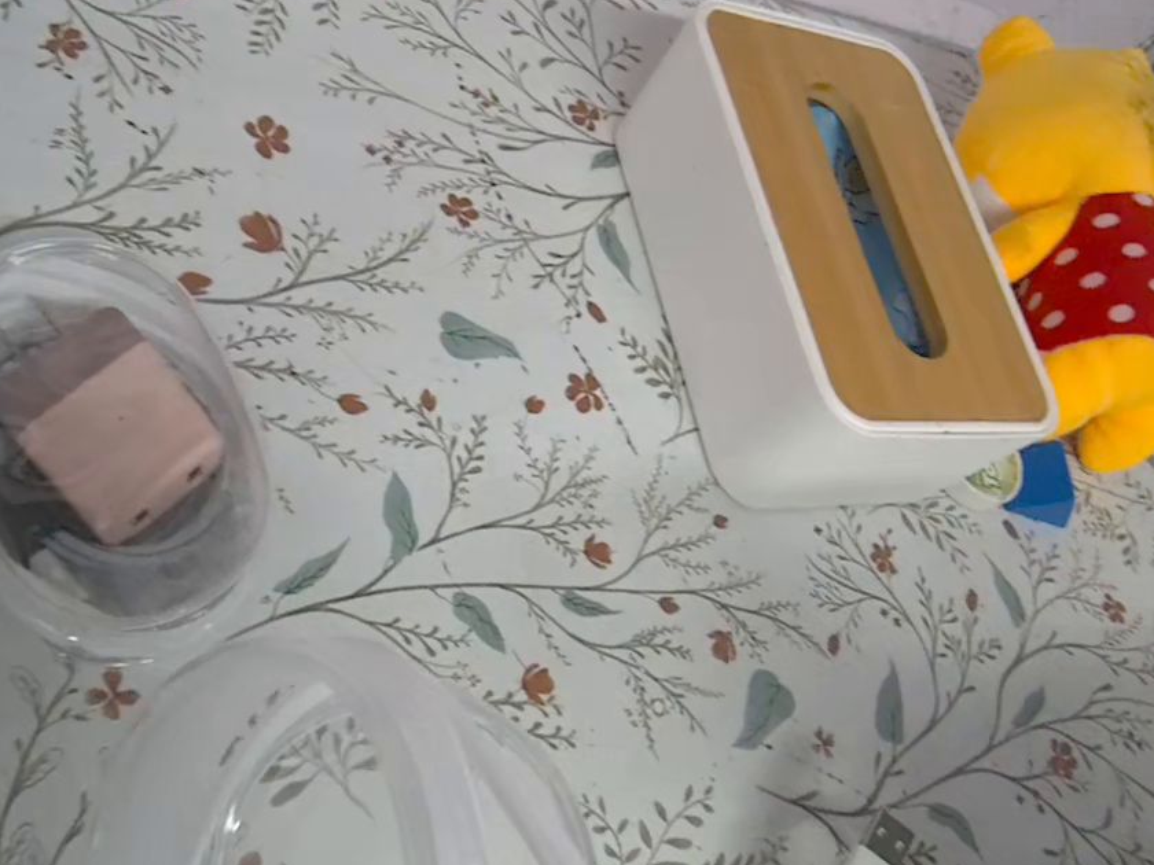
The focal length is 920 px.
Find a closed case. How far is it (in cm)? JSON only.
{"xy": [195, 581], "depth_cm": 25.4}
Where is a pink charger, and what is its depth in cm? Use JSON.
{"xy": [114, 435], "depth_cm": 24.0}
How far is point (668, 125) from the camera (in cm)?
36.2
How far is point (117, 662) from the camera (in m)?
0.24
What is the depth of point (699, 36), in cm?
35.3
